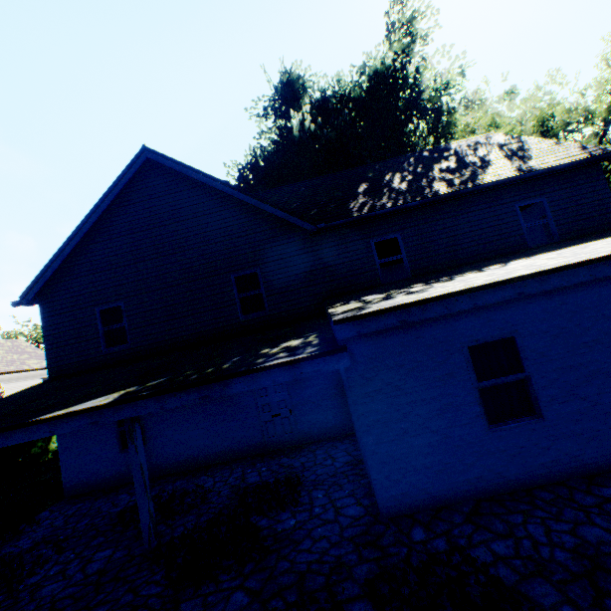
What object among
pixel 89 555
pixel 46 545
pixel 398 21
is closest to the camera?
pixel 89 555

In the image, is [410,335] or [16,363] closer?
[410,335]

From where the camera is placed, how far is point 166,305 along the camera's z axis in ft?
36.8

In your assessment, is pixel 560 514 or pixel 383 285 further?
pixel 383 285

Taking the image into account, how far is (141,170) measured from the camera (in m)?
11.8

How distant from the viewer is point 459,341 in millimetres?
5646

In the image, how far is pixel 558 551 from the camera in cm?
396

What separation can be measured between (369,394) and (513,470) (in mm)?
2659

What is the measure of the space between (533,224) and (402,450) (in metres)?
9.53

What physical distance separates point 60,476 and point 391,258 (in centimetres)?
1665

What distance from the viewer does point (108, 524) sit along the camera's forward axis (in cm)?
781

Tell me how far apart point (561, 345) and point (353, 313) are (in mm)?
3606

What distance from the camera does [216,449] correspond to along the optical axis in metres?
10.6

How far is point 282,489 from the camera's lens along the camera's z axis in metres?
7.52

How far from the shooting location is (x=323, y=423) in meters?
10.5

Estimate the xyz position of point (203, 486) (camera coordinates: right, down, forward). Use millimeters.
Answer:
(-2802, 4959, 8806)

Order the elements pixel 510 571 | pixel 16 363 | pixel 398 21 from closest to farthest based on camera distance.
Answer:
pixel 510 571 → pixel 398 21 → pixel 16 363

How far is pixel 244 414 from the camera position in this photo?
10682 millimetres

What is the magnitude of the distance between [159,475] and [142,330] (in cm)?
486

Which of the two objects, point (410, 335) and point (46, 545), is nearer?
point (410, 335)

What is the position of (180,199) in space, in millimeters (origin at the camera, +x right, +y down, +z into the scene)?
(-4561, -3876, 11570)

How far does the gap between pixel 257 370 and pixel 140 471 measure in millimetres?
3193

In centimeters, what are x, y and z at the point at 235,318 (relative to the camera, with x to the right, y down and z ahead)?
(-243, 46, 1102)
